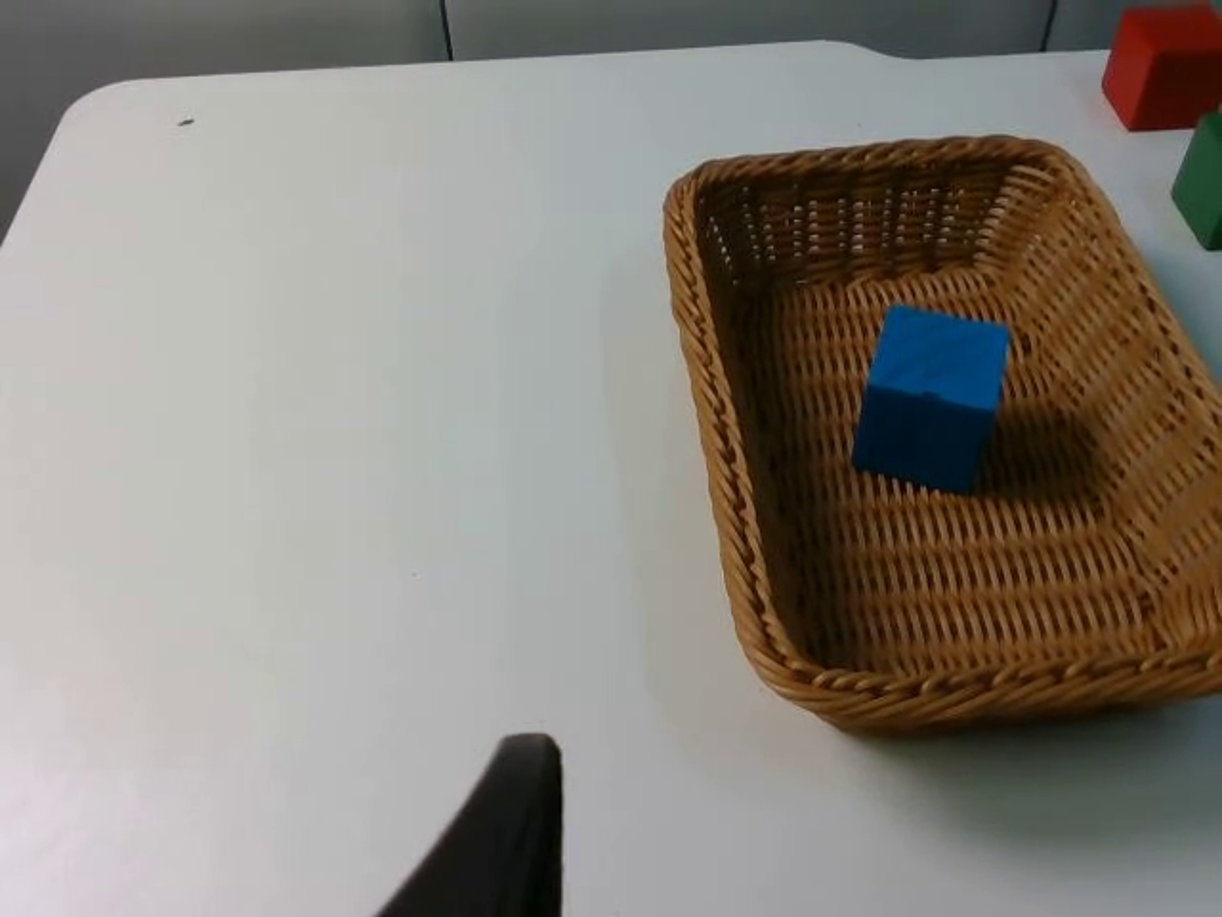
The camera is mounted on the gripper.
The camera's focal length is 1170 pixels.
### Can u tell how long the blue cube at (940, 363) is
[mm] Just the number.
71

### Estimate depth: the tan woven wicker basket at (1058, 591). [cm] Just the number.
47

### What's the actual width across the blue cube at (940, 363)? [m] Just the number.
0.05

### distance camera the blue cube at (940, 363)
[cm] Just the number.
47

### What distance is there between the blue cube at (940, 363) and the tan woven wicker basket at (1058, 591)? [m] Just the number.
0.10

